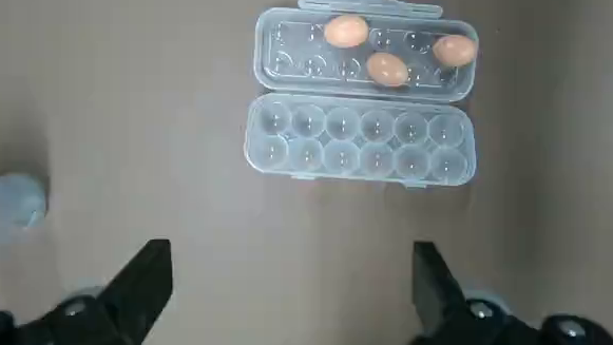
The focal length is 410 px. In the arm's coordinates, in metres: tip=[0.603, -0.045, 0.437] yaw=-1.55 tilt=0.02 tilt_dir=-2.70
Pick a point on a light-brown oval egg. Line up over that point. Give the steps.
Light-brown oval egg: at (388, 71)
Spot straight below the gripper: (313, 107)
Gap right in the image ≈ 0.100 m
Gap up in the image ≈ 0.052 m
Image right, in the arm's axes = (cos(yaw), sin(yaw)) = (cos(-1.55), sin(-1.55)) = (0.021, -1.000)
Image up, in the arm's axes = (-sin(yaw), cos(yaw)) = (1.000, 0.021)
Move = gap right * image right + gap up * image up = 0.100 * (0.021, -1.000) + 0.052 * (1.000, 0.021) = (0.054, -0.099) m
New position = tip + move = (0.603, -0.045) + (0.054, -0.099) = (0.657, -0.144) m
Length of the move = sqrt(0.054^2 + (-0.099)^2) = 0.113 m
Lined up before moving (within 0.02 m)? 0.113 >= 0.02, so no
